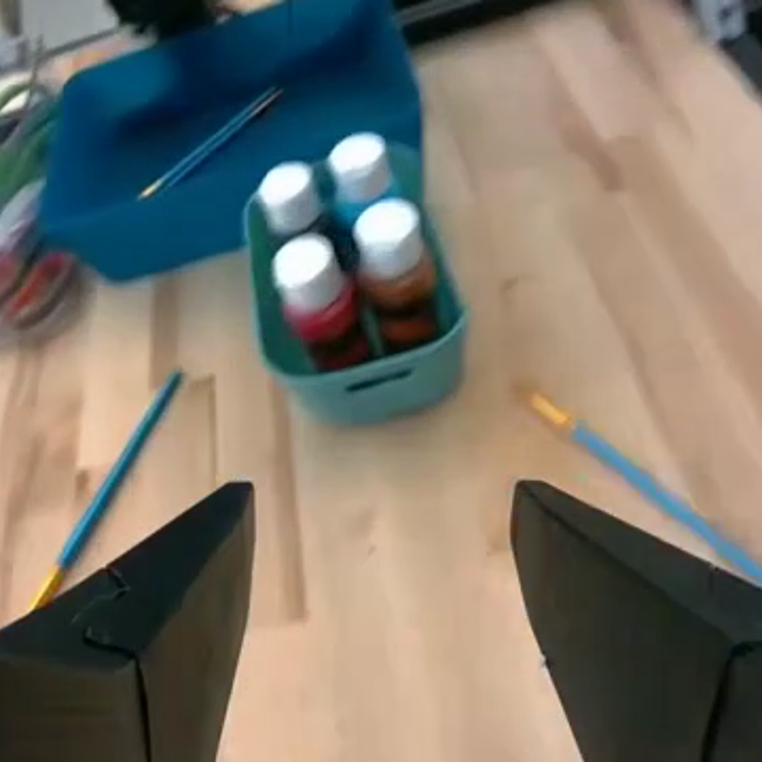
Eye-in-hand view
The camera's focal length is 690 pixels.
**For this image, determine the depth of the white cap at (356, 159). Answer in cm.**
32.8

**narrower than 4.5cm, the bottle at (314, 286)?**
yes

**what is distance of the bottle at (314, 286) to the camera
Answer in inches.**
11.8

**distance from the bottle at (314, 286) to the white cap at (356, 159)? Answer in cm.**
7.4

